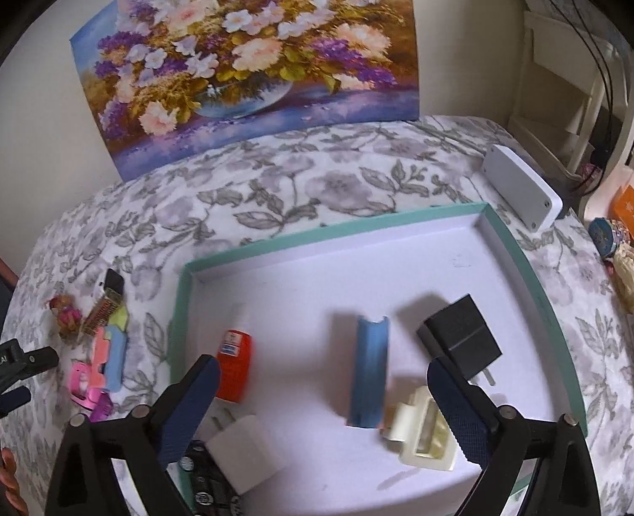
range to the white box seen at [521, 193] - 21.9 centimeters
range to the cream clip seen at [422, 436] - 11.3 centimeters
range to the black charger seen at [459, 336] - 14.2 centimeters
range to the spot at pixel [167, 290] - 23.7 centimeters
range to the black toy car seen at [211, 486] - 10.4 centimeters
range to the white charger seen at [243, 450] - 12.0 centimeters
